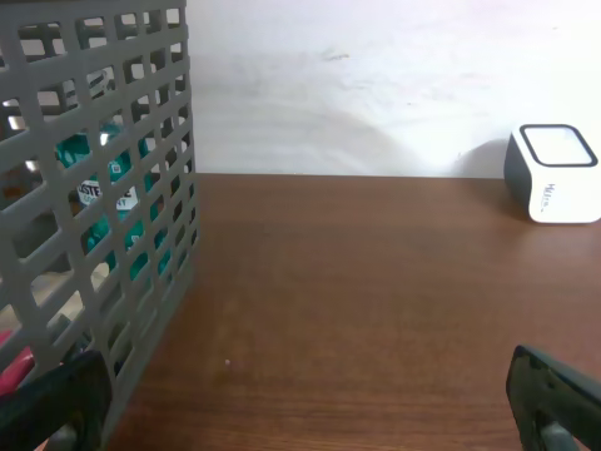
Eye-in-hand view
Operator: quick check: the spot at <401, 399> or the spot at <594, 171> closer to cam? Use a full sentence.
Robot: Between the spot at <401, 399> and the spot at <594, 171>, the one closer to the camera is the spot at <401, 399>.
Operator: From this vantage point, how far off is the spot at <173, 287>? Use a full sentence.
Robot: As far as I can tell, the spot at <173, 287> is 317 millimeters from the camera.
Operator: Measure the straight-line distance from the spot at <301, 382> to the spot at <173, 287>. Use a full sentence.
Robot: The actual distance between the spot at <301, 382> and the spot at <173, 287> is close to 121 millimeters.
